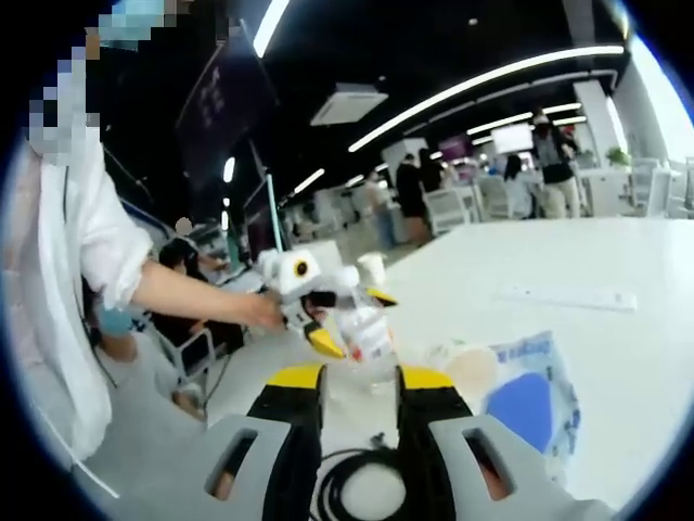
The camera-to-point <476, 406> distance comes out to 19.0 centimeters.
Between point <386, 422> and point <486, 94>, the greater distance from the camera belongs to point <486, 94>.
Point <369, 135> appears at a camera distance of 439.6 centimeters.
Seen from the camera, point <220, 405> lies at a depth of 31.7 centimeters.
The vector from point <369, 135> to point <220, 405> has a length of 512.0 centimeters.
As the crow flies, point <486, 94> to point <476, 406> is 560.9 centimeters.
